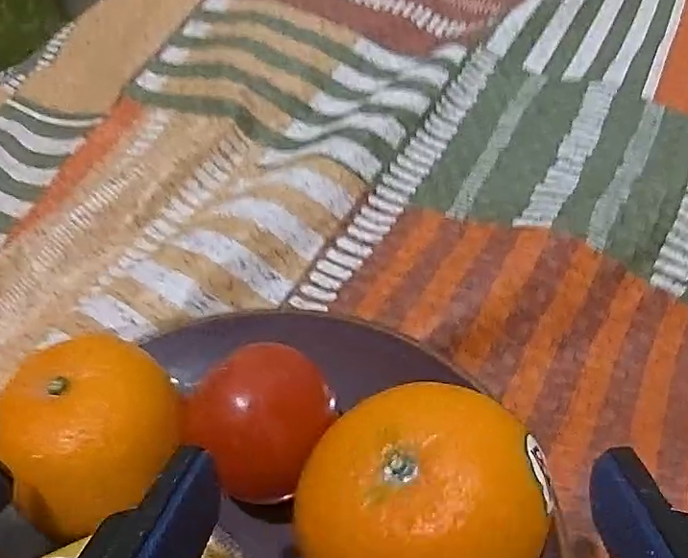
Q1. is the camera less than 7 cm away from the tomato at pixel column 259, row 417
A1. No

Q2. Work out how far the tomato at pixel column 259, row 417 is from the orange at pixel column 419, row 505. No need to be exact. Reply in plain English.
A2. roughly 5 cm

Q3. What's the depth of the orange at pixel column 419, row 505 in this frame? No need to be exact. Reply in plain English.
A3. 12 cm from the camera.

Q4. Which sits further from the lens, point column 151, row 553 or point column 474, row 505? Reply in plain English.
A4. Point column 474, row 505, by depth.

